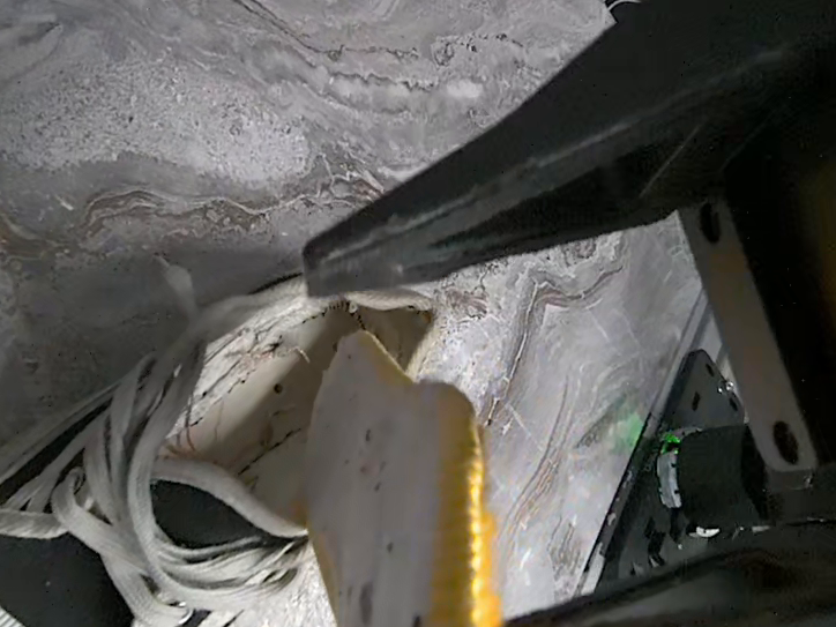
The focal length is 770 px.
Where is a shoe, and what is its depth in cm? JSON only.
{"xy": [82, 564], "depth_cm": 25.5}
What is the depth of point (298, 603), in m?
0.346
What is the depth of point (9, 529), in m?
0.244
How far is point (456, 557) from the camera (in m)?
0.088
